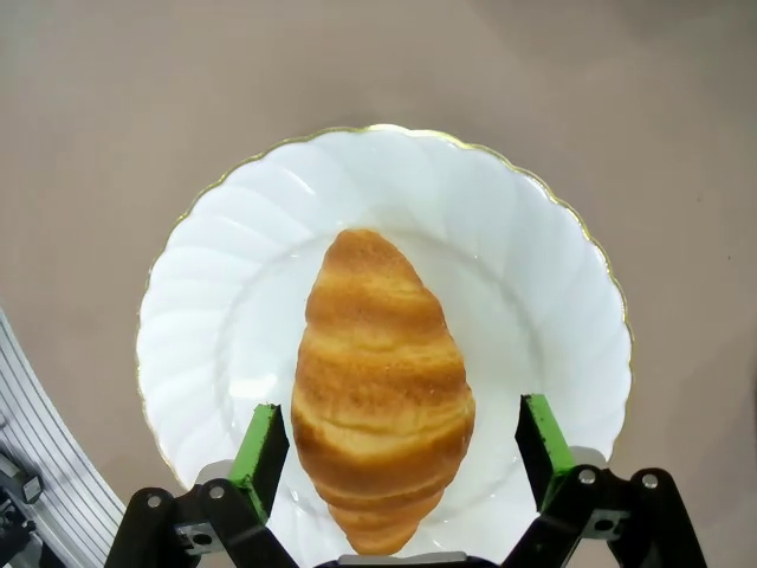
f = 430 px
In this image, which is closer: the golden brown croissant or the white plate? The golden brown croissant.
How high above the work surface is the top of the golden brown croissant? Approx. 5.2 cm.
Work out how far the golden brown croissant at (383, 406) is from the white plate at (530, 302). Approx. 7.2 cm.
